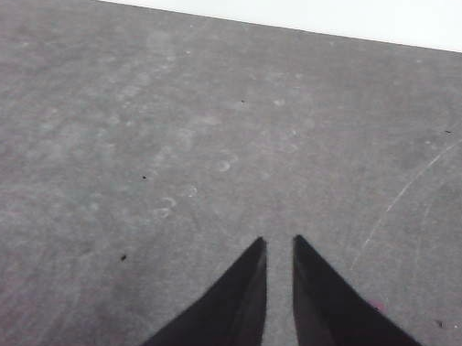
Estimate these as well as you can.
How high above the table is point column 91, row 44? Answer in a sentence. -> Its height is 0.0 cm.
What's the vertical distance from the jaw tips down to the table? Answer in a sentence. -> The drop is 11.6 cm.
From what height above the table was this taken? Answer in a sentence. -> It's 20.8 cm up.
